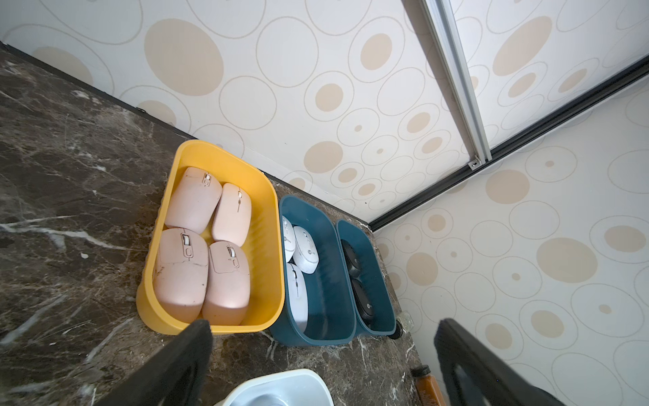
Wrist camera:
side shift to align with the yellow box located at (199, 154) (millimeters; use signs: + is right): -184
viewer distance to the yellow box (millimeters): 342
